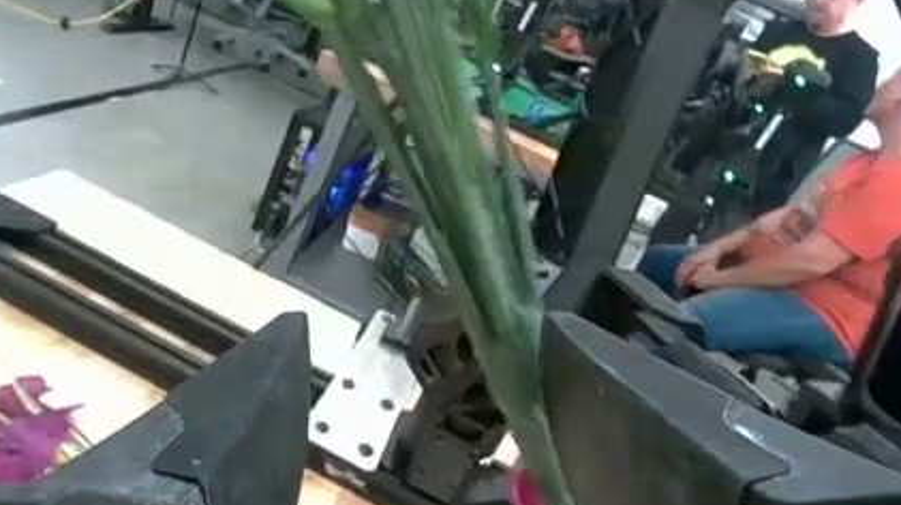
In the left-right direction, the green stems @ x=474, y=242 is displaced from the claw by 6 mm to the right.
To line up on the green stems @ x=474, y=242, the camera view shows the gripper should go up.
